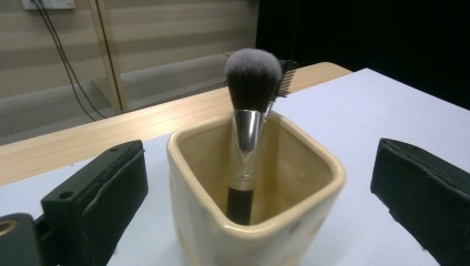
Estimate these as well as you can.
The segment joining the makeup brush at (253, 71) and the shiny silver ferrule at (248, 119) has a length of 2.9 cm.
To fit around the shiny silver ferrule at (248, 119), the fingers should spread 1.7 cm.
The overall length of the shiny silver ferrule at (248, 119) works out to 5.0 cm.
